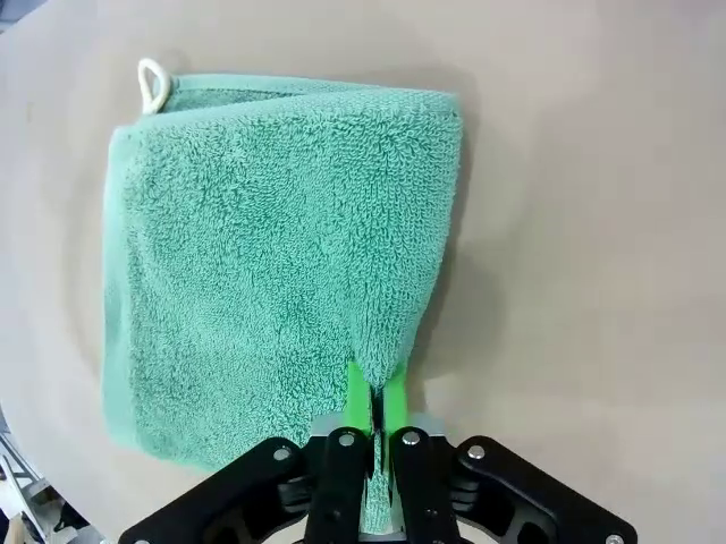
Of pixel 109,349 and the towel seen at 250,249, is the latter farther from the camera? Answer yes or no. no
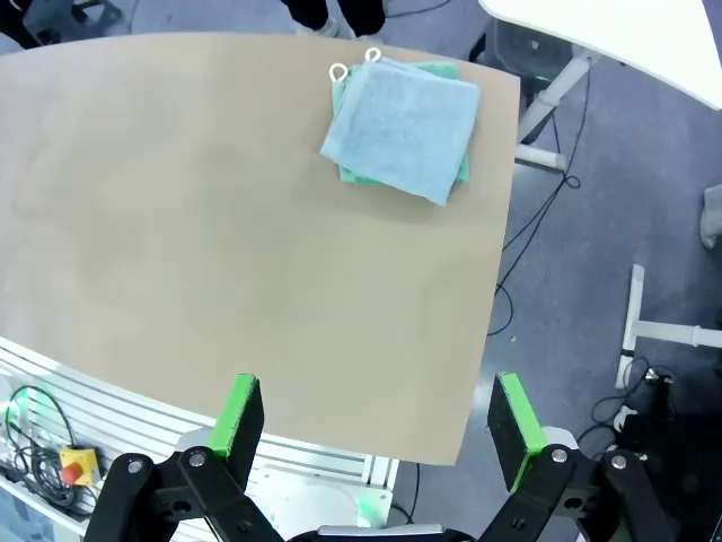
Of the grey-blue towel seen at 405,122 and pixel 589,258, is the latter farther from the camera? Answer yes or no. yes
